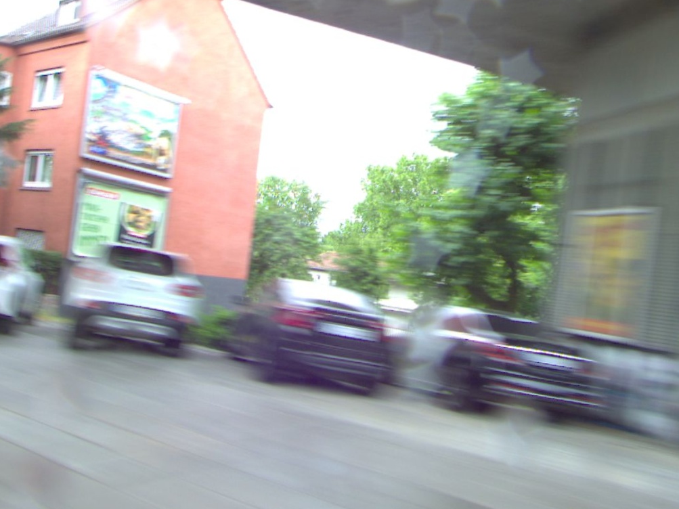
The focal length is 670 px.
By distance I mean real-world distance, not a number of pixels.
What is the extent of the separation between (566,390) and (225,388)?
436cm

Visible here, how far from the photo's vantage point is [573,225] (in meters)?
11.3

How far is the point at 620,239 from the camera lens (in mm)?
10103

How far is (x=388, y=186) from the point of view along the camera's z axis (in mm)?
75415

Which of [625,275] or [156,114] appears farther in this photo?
[156,114]

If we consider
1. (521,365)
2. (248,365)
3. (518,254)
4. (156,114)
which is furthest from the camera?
(156,114)

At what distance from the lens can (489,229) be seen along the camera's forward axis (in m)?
21.2

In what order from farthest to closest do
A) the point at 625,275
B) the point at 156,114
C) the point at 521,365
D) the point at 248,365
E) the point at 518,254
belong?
the point at 156,114 > the point at 518,254 > the point at 248,365 > the point at 625,275 > the point at 521,365

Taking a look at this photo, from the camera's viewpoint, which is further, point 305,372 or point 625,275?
point 625,275

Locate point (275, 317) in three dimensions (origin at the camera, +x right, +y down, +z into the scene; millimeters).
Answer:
(-846, 794, 8649)

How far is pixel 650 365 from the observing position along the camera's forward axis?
937 centimetres

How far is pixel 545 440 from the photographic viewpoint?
8.02 m

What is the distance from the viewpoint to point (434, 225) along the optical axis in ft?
76.5

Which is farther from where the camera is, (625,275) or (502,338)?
(625,275)

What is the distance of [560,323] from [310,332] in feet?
16.3

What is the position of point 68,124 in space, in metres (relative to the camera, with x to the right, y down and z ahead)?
(-9.25, -4.28, 22.46)

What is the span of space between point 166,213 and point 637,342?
18.9 meters

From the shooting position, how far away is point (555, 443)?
8006mm

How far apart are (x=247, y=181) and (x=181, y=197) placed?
144 inches

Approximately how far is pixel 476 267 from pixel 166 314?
1499 cm

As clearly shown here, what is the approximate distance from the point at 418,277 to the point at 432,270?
1.65 m

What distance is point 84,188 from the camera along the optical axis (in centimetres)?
2205

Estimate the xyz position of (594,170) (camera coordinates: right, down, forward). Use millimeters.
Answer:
(4066, -1282, 11026)
